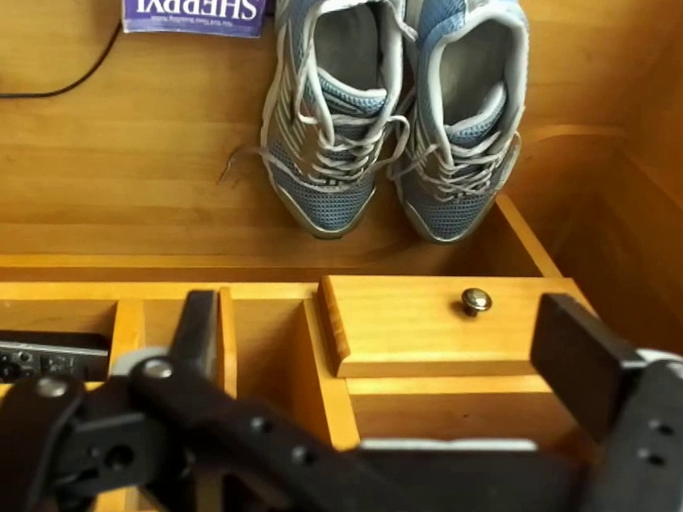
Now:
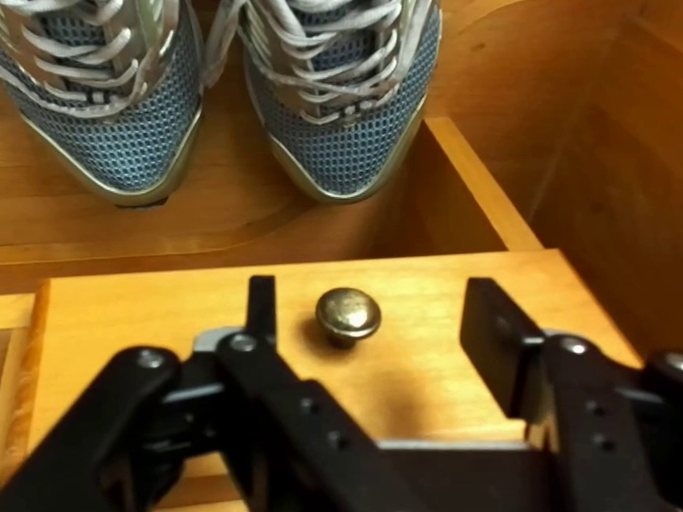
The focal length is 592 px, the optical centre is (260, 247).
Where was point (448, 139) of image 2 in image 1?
[507, 209]
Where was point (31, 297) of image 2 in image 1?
[313, 284]
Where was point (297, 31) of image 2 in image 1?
[451, 163]
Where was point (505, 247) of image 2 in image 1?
[542, 275]
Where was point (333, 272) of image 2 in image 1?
[461, 281]
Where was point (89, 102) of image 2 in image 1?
[326, 184]
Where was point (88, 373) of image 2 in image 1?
[362, 317]
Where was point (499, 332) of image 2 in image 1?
on the gripper
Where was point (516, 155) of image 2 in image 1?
[546, 220]
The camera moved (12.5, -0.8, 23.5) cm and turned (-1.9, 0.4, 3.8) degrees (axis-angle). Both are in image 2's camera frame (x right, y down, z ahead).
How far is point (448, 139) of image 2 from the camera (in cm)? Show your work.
Same point in image 1: (507, 209)
Lens distortion: small
Corrected for the turn = (507, 209) rotated by (1.9, -0.4, -3.8) degrees = (499, 173)
Shift in x = 499 - 448 = 51 px
Pixels from centre = 499 - 260 = 239 px
Depth = (focal length × move right - pixels from centre × move ahead) / shift = (592 × 12.5 - 239 × 23.5) / 51 = (7400 - 5616.5) / 51 = 1783.5 / 51 = 35.0 cm
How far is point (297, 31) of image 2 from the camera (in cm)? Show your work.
Same point in image 1: (451, 163)
Lens distortion: small
Corrected for the turn = (451, 163) rotated by (1.9, -0.4, -3.8) degrees = (441, 131)
Shift in x = 441 - 297 = 144 px
Pixels from centre = 441 - 260 = 181 px
Depth = (focal length × move right - pixels from centre × move ahead) / shift = (592 × 12.5 - 181 × 23.5) / 144 = (7400 - 4253.5) / 144 = 3146.5 / 144 = 21.9 cm
